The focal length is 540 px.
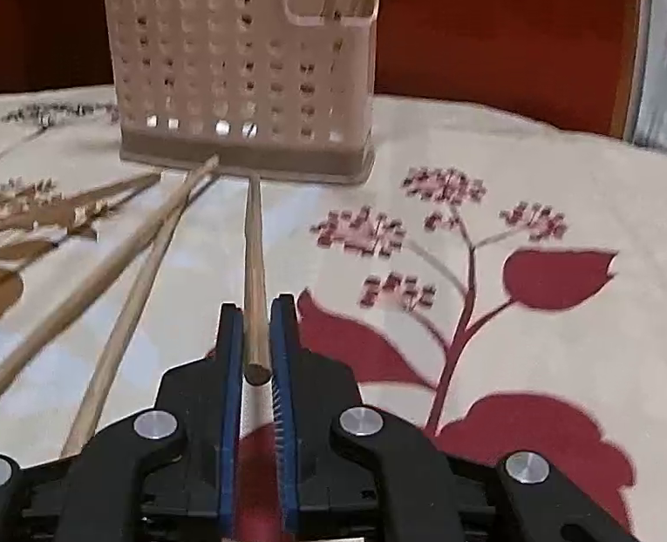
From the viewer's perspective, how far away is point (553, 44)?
555 millimetres

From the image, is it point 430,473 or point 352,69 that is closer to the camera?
point 430,473

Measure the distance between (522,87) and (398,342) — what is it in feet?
1.63

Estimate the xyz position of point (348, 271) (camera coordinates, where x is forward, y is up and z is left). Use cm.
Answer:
(26.3, 0.0, -0.7)

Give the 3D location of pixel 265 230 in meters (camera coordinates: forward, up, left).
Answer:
(0.294, 0.022, 0.037)

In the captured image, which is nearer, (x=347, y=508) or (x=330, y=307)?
(x=347, y=508)

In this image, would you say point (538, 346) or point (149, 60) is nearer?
point (538, 346)

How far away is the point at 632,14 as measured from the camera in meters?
0.50

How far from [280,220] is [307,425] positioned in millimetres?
231

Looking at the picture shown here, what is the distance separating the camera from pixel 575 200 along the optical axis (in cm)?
33.4

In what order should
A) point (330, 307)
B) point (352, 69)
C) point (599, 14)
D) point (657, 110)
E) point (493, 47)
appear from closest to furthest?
point (330, 307) < point (352, 69) < point (599, 14) < point (493, 47) < point (657, 110)

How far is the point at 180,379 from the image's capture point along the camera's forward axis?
0.09 m

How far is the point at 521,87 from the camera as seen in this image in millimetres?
600

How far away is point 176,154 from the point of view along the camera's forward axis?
1.173ft

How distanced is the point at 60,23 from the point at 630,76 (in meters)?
0.96

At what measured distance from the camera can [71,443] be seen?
15.8 centimetres

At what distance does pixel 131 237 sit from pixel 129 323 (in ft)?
0.25

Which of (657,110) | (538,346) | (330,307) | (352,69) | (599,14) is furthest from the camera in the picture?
(657,110)

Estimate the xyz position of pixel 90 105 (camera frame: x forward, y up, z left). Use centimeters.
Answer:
(53.7, 18.3, 27.2)

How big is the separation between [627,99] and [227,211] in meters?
0.54

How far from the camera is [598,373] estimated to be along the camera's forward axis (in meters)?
0.20

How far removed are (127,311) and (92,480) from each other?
0.17 meters

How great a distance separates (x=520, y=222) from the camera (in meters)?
0.31
